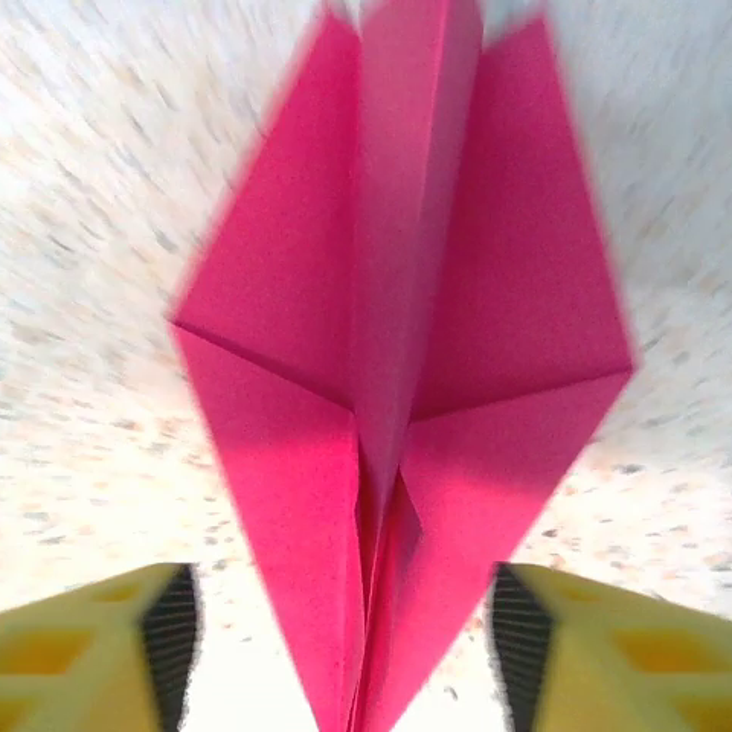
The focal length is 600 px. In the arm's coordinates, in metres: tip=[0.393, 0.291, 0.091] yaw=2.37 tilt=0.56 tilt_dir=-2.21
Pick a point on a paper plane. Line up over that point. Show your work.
Paper plane: at (400, 328)
Where the gripper would land: (359, 544)
Error right in the picture ≈ 0.010 m
Error up in the picture ≈ 0.046 m
Picture right, in the arm's axes = (cos(yaw), sin(yaw)) = (cos(2.37), sin(2.37)) = (-0.717, 0.697)
Picture up, in the arm's axes = (-sin(yaw), cos(yaw)) = (-0.697, -0.717)
Move = error right * picture right + error up * picture up = 0.010 * (-0.717, 0.697) + 0.046 * (-0.697, -0.717) = (-0.039, -0.026) m
Target = tip + move = (0.393, 0.291) + (-0.039, -0.026) = (0.354, 0.265) m
Length of the move = sqrt((-0.039)^2 + (-0.026)^2) = 0.047 m
Lined up before moving (within 0.02 m)? 0.047 >= 0.02, so no
